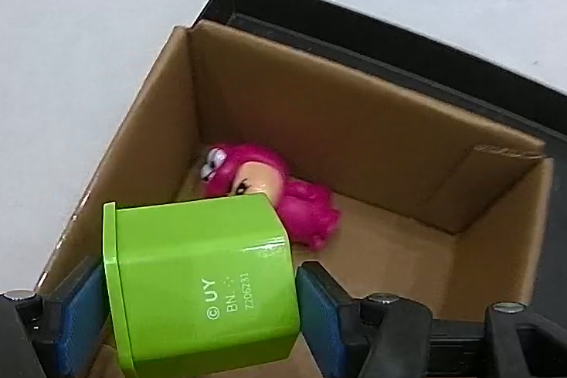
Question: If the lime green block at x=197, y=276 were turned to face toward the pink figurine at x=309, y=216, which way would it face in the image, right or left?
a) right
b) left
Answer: a

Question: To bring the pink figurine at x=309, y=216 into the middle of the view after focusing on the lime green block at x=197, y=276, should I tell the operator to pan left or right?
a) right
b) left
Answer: a

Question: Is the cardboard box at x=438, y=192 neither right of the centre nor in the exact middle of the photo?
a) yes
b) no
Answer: b

